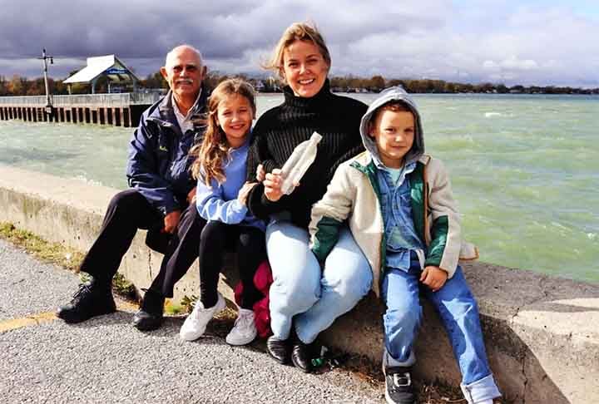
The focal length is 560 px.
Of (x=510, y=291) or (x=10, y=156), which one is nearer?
(x=510, y=291)

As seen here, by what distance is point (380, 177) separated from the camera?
251cm

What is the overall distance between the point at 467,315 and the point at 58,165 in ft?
64.0

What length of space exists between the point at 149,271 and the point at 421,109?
46345 mm

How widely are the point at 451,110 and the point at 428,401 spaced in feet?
152

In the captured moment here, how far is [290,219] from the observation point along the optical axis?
2.73 meters

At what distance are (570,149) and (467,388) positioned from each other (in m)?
19.7

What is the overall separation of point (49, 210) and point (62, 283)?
89cm

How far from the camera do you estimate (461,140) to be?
21672mm

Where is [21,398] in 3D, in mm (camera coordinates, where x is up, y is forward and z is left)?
(-805, 2309, 1138)

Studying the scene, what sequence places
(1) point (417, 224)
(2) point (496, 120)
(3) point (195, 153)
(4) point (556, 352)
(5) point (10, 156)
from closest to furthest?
(4) point (556, 352), (1) point (417, 224), (3) point (195, 153), (5) point (10, 156), (2) point (496, 120)

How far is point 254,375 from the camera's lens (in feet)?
8.09

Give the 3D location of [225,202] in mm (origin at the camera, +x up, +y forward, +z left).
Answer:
(-2, 2826, 373)

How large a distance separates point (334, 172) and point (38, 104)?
5322 centimetres

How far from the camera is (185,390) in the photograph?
2348 millimetres

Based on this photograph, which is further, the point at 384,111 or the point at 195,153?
the point at 195,153

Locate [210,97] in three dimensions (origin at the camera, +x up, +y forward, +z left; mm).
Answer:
(568, 3072, 487)

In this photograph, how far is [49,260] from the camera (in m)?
4.07

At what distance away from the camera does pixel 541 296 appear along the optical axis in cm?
235

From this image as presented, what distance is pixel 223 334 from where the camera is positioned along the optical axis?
113 inches

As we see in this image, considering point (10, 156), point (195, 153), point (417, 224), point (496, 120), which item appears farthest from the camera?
point (496, 120)

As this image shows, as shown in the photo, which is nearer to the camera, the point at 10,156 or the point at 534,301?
the point at 534,301

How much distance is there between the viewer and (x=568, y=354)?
2041mm
